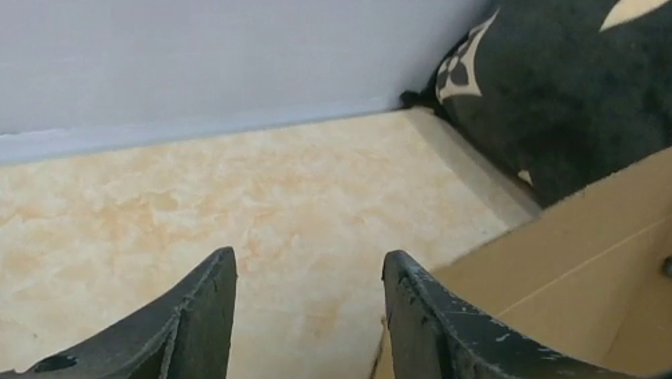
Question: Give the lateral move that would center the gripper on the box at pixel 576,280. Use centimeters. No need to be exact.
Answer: right by 14

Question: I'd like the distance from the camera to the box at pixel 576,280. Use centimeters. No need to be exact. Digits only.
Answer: 28

